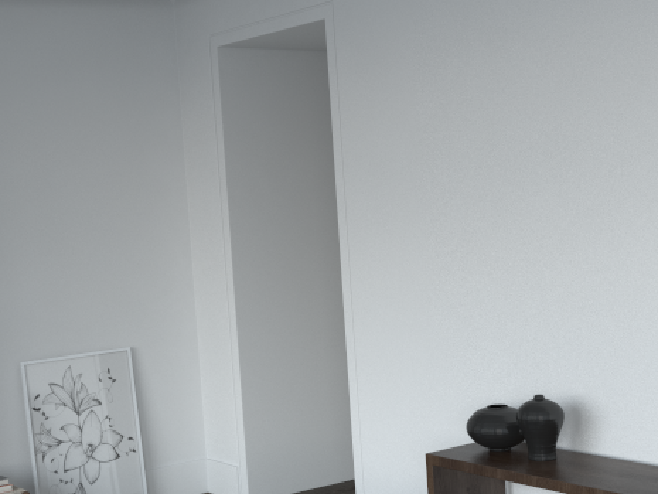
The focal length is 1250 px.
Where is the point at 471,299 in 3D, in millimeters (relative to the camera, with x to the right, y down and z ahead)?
(582, 216, 5213)

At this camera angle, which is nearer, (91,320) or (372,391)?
(372,391)

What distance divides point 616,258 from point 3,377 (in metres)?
3.23

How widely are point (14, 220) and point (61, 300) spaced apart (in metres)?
0.49

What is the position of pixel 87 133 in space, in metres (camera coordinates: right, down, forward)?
(-1.28, -0.60, 6.58)

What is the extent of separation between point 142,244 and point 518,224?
2.52 meters

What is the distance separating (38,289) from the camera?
641cm

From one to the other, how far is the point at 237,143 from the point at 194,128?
0.31 meters

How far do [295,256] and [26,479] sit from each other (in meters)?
1.87

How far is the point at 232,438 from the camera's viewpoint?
6788 mm

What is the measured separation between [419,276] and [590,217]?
0.99m

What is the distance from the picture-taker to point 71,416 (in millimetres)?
6462

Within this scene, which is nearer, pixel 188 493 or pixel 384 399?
pixel 384 399

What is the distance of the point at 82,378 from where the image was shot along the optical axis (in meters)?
6.52

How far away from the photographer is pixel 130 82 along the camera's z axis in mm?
6745

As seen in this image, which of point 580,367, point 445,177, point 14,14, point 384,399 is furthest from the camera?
point 14,14

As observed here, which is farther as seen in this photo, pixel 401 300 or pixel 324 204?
pixel 324 204

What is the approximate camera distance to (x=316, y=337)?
6.99m

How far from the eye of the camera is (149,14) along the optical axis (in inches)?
268

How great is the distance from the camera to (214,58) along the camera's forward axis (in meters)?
6.63

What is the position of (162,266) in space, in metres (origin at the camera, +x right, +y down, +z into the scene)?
(-0.92, 0.11, 6.86)

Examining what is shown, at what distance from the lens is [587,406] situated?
4.77 metres

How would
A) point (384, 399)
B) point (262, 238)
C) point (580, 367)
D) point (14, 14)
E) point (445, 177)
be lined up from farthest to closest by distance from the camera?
point (262, 238), point (14, 14), point (384, 399), point (445, 177), point (580, 367)
